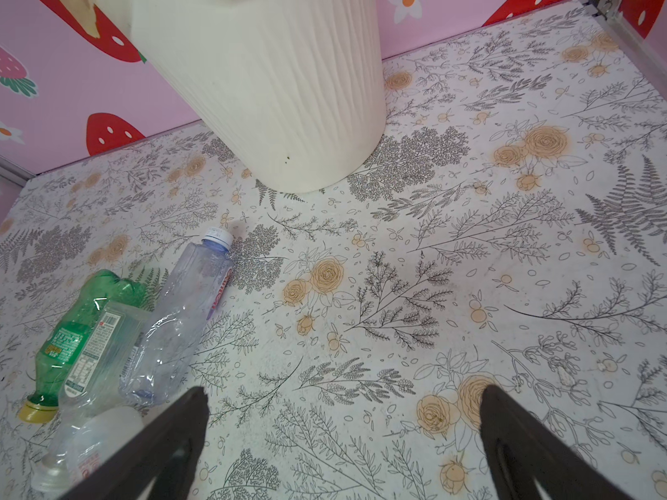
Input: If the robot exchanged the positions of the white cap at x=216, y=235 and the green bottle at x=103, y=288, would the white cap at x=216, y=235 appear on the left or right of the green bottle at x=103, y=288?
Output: left
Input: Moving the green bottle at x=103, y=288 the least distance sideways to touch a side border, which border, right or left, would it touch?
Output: left
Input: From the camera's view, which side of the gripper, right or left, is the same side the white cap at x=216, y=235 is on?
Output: left
